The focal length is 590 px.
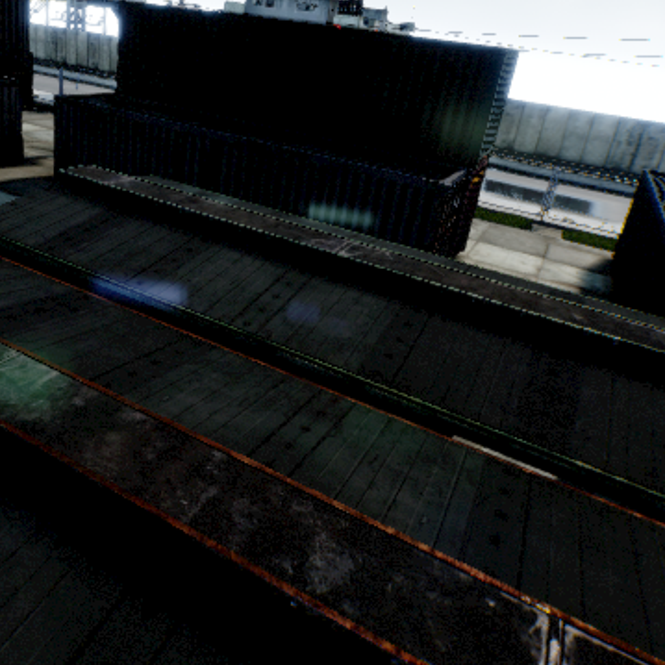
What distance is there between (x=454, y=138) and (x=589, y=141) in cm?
2269

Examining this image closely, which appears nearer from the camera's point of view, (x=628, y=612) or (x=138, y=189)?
(x=628, y=612)

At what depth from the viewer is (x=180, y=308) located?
4.95 m

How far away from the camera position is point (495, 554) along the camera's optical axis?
311 centimetres

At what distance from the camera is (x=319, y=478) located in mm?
3284

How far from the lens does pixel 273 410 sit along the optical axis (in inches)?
151

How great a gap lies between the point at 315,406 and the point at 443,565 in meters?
1.52

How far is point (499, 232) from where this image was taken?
2156cm

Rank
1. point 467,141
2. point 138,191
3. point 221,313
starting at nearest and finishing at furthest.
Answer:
point 221,313, point 138,191, point 467,141

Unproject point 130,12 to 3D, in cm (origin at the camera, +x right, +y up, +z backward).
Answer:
(-657, 1047, -1746)

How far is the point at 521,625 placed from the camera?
2534 millimetres

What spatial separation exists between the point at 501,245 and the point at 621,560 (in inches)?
701

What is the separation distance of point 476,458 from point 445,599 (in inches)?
58.5

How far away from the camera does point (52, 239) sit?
5640 mm

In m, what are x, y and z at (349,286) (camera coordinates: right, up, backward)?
(0.13, 0.46, -5.57)

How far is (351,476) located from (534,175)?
3320 centimetres

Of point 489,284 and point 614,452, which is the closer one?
point 614,452

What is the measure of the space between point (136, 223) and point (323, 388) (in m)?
3.15

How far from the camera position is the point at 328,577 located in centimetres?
251

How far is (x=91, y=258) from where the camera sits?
5440mm

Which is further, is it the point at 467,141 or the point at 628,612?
the point at 467,141

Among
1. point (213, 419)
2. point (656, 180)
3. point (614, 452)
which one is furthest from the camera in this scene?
point (656, 180)

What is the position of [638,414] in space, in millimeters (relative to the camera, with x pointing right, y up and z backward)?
(2106, -525, -4618)
